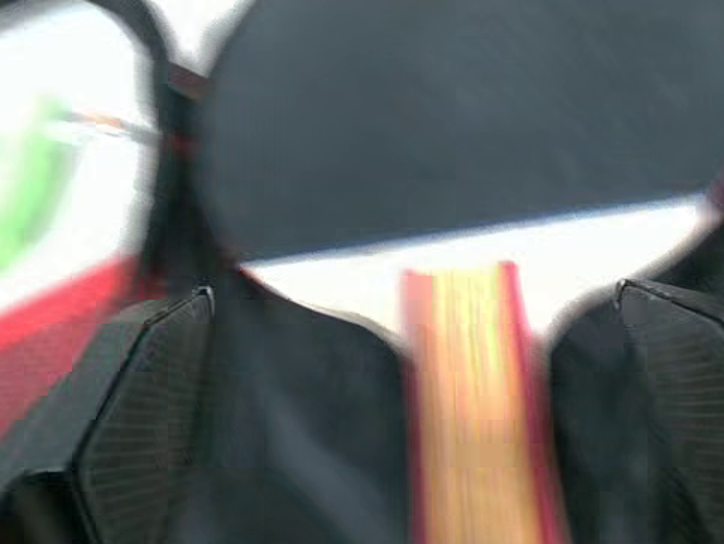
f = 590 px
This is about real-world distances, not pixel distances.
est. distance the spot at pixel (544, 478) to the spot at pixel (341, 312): 6.1 cm
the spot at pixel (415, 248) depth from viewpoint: 15.2 cm
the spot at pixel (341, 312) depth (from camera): 15.0 cm
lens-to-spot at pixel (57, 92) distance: 23.2 cm
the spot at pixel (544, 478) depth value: 11.6 cm
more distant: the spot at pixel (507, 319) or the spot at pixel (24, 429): the spot at pixel (507, 319)
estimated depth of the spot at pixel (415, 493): 12.1 cm
